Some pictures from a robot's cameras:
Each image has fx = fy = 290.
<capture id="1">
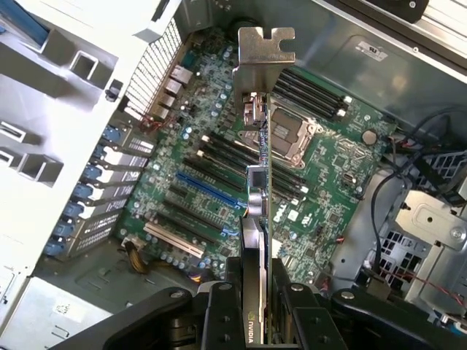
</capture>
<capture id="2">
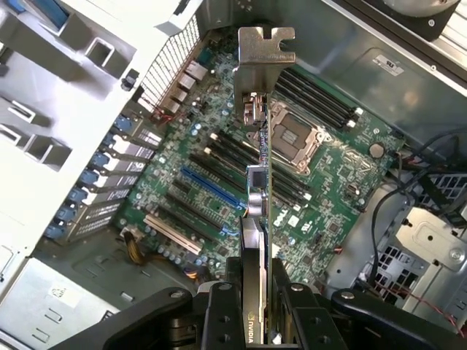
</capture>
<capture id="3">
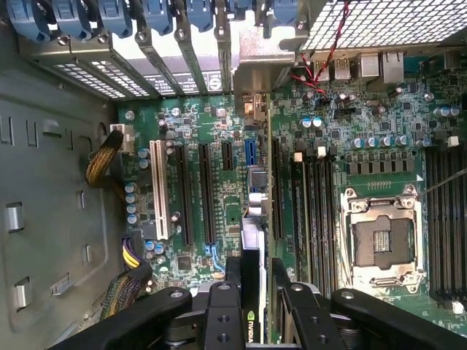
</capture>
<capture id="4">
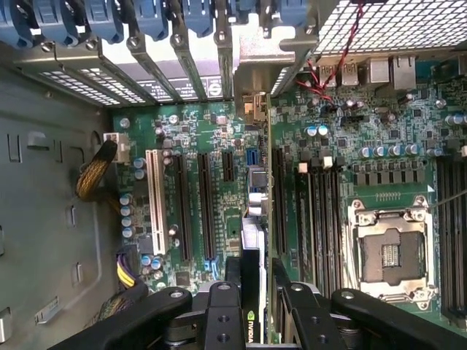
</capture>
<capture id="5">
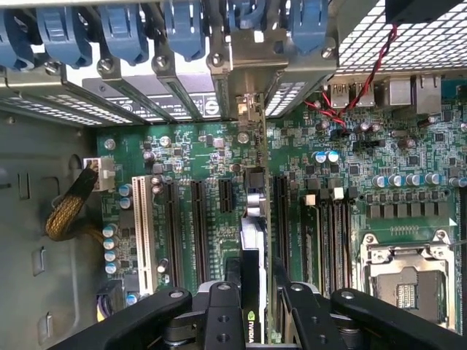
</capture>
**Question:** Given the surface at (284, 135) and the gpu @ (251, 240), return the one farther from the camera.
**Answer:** the surface at (284, 135)

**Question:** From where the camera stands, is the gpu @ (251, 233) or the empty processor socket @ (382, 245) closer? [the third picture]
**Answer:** the gpu

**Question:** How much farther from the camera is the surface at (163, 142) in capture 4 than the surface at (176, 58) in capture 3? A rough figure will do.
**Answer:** 0.07 metres

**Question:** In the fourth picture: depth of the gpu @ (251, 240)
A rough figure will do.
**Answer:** about 0.14 metres

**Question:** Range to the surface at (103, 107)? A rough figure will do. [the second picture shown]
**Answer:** about 0.24 metres

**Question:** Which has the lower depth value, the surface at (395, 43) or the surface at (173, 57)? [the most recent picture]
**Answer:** the surface at (173, 57)

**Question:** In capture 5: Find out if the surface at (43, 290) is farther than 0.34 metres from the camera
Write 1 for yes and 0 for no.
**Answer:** 0

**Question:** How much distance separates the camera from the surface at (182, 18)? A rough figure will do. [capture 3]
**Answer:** about 0.14 metres

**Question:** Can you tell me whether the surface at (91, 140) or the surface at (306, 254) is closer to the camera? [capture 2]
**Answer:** the surface at (91, 140)

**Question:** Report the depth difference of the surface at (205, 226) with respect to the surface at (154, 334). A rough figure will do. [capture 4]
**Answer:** about 0.15 metres

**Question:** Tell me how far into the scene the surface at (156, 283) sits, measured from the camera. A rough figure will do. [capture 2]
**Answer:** about 0.33 metres

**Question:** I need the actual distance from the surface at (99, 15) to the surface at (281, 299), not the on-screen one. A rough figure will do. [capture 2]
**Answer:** about 0.46 metres

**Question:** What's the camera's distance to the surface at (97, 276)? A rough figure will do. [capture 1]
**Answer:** about 0.29 metres

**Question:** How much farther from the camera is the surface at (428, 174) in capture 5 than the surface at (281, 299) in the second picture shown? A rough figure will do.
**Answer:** 0.10 metres

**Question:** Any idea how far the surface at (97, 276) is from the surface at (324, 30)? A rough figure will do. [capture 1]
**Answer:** about 0.35 metres

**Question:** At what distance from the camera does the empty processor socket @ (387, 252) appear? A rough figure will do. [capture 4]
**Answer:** about 0.25 metres

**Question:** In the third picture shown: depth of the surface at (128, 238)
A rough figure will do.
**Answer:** about 0.24 metres

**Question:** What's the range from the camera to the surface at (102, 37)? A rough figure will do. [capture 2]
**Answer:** about 0.41 metres

